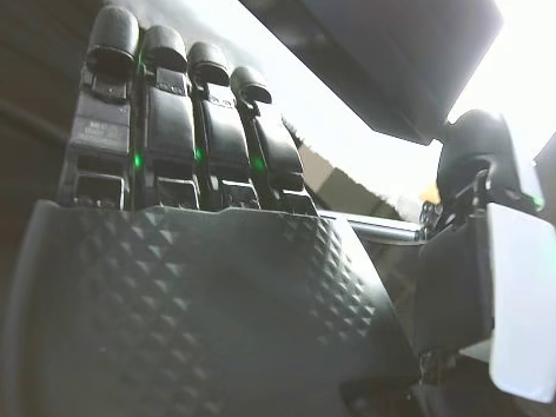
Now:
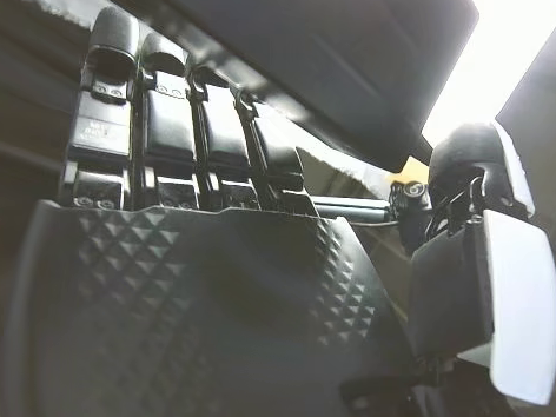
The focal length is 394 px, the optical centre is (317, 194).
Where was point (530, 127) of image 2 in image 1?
out of view
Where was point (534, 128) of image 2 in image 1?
out of view
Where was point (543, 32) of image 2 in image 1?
out of view
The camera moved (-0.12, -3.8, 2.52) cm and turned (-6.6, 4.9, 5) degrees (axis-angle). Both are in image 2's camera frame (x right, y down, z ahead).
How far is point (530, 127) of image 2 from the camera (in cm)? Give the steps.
Match in image 1: out of view, so can't triangulate
Depth by eye ≈ 199.8 cm
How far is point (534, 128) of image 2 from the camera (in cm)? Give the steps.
Match in image 1: out of view, so can't triangulate
Depth by eye ≈ 199.1 cm
